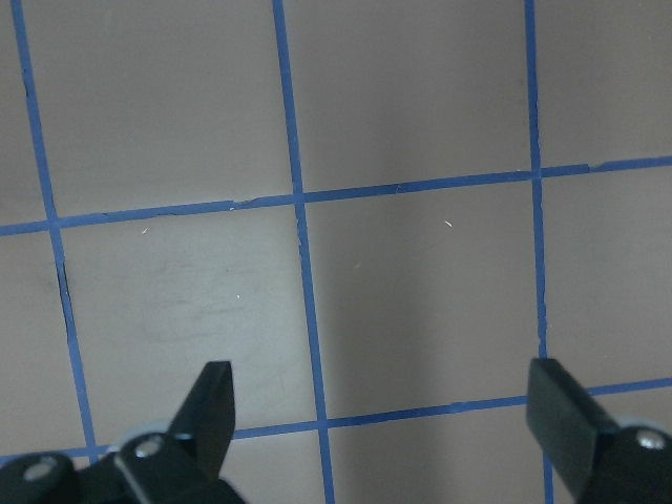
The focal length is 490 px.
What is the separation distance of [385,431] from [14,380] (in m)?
0.386

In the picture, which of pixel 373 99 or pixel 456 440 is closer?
pixel 373 99

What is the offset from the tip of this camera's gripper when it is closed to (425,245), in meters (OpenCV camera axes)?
(0.071, -0.044, 0.341)

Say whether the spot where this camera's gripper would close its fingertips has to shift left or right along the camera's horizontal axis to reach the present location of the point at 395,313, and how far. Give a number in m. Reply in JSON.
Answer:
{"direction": "right", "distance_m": 0.041}

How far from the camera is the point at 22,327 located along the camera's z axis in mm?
490

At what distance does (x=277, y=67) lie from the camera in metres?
0.470

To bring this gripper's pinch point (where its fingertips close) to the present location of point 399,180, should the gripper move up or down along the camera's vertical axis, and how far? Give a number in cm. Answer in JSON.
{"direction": "up", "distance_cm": 10.9}

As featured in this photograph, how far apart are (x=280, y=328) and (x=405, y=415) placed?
16.3 cm

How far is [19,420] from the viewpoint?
0.502 meters

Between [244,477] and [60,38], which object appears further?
[244,477]

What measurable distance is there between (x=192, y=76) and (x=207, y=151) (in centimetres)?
7.2

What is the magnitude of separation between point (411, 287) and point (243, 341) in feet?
0.595

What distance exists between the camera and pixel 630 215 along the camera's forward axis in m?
0.507

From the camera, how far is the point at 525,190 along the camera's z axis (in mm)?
498

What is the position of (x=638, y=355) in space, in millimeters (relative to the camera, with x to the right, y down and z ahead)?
(318, 113, 528)

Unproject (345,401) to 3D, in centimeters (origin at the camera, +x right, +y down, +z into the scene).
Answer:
(0.2, 16.0, 51.8)

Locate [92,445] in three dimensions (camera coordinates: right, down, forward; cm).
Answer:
(-26.2, 20.4, 51.0)

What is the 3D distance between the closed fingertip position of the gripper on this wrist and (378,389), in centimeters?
37.5

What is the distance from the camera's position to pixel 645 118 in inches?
19.47

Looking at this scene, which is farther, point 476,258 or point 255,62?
point 476,258

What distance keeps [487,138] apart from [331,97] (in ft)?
0.525

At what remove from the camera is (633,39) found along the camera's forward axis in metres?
0.483

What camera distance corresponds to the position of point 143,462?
0.306ft

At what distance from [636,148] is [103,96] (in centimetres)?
52.9

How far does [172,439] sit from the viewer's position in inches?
4.09
